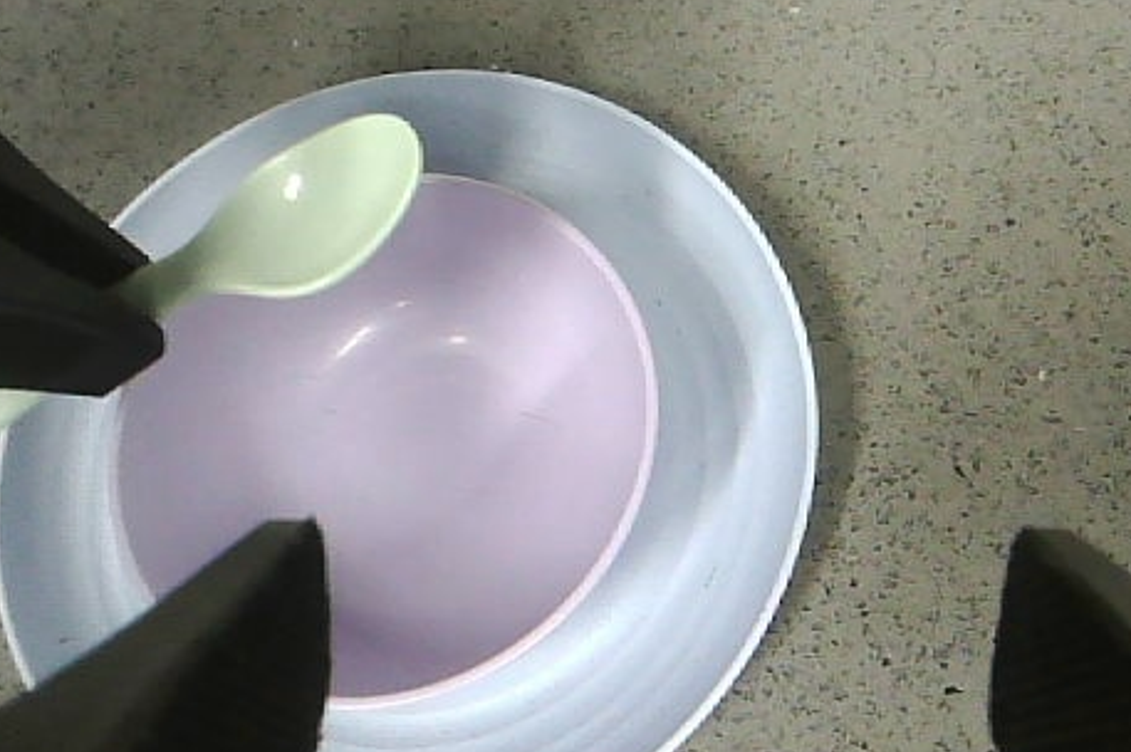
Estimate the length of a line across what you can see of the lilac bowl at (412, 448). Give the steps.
Physical span: about 13.2 cm
Endpoints: (152, 589), (642, 324)
Apparent span = sqrt((642 - 152)^2 + (589 - 324)^2) = 557 px
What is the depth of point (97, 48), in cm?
43.3
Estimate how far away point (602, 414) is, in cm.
33.6
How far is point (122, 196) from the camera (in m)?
0.406
